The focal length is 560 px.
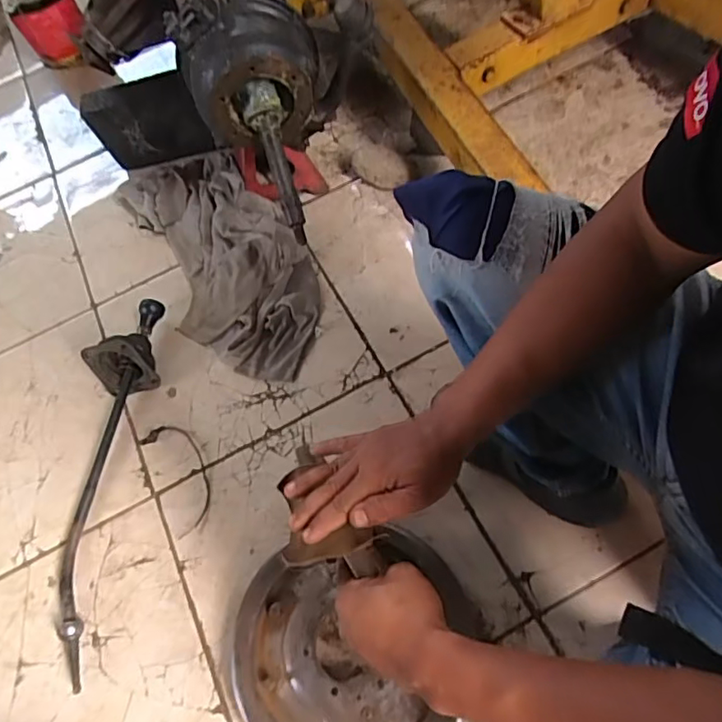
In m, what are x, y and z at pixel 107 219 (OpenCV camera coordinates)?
(-0.507, -0.284, 1.114)

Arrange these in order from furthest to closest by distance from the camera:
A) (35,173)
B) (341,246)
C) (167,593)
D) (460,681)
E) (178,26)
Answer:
(35,173)
(341,246)
(167,593)
(178,26)
(460,681)

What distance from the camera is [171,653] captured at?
750 millimetres

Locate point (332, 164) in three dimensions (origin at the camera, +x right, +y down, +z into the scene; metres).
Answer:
(-0.055, -0.381, 1.084)

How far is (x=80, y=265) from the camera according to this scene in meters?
1.07

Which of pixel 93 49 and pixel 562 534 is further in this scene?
pixel 93 49

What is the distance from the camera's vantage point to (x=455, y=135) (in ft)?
2.81

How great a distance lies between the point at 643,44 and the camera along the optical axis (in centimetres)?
99.4

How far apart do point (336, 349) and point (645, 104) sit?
669mm

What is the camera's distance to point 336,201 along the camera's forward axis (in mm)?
1053

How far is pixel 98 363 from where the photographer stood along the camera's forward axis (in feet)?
2.94

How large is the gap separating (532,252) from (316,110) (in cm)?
48.8

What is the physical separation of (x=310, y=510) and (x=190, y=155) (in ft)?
3.04

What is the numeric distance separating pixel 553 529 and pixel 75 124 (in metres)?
1.28

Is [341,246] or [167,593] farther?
[341,246]

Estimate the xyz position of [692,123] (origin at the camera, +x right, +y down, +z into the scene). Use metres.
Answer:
(0.187, -0.133, 0.314)

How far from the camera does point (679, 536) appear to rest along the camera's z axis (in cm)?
44.6

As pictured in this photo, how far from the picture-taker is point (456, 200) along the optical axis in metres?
0.48

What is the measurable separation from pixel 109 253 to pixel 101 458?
1.374ft

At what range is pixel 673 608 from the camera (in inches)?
16.50

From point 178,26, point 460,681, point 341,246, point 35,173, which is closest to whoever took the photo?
point 460,681

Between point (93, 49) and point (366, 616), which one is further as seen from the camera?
point (93, 49)

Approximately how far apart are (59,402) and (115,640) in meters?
0.40
